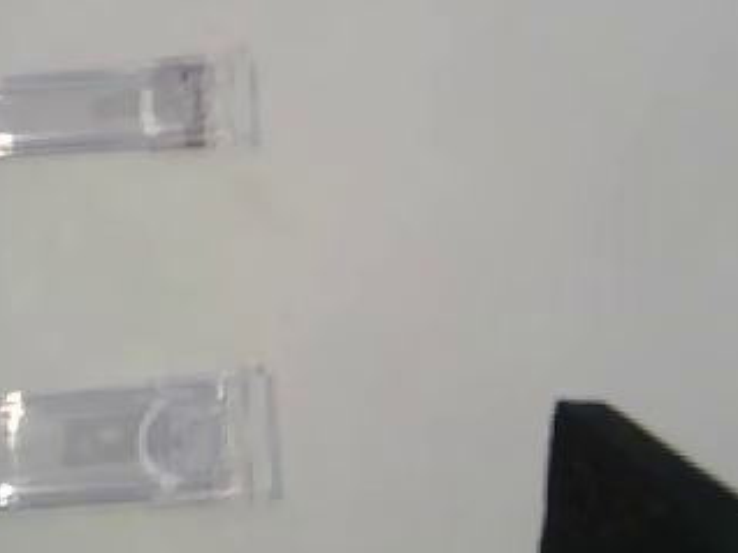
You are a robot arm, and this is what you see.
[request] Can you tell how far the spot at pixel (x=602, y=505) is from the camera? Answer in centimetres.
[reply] 10.8 centimetres
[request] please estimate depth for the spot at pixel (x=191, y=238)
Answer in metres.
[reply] 0.362 metres
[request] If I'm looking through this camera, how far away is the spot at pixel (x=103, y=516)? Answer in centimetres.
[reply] 31.4 centimetres
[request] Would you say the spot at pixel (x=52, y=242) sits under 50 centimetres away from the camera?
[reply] Yes
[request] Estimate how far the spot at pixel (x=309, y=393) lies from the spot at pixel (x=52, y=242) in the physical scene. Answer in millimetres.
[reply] 99 millimetres
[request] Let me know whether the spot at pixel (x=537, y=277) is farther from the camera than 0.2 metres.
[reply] Yes
